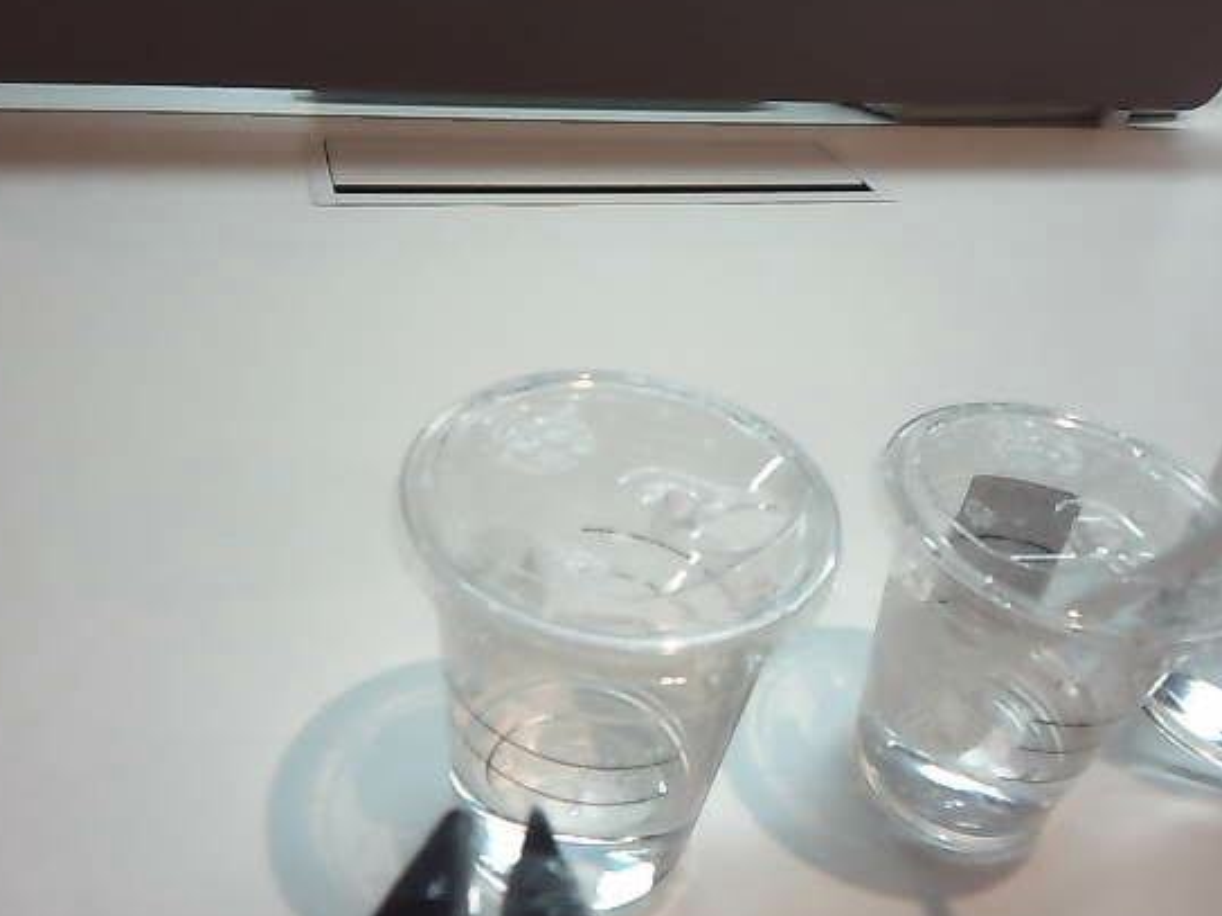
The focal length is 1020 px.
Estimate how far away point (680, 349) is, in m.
0.528
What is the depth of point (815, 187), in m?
0.746
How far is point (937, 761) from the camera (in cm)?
28.5
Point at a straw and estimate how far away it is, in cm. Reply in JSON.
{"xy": [1160, 575], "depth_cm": 25.2}
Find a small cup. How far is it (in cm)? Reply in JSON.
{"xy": [620, 534], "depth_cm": 21.6}
